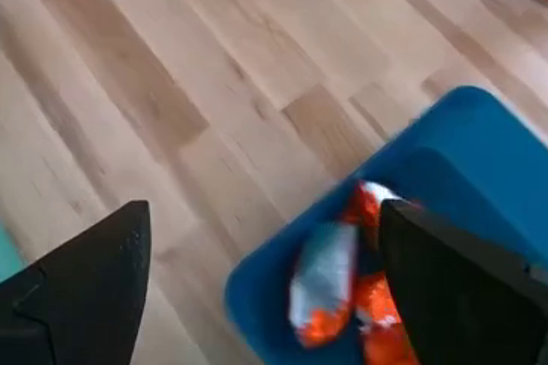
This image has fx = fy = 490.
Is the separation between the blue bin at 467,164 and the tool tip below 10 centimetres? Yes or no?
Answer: no
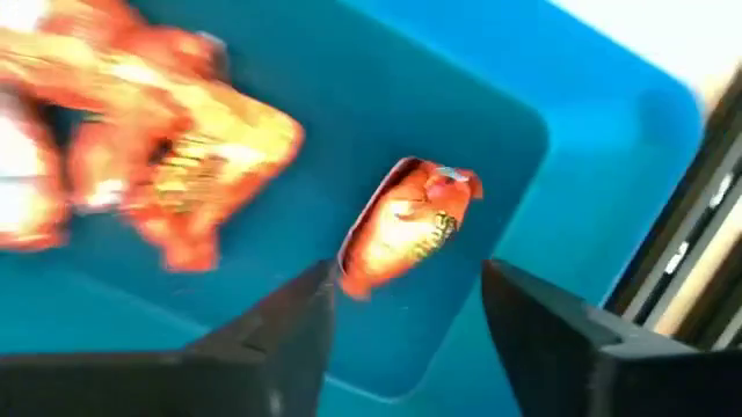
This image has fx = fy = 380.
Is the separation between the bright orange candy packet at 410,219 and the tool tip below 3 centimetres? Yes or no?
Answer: no
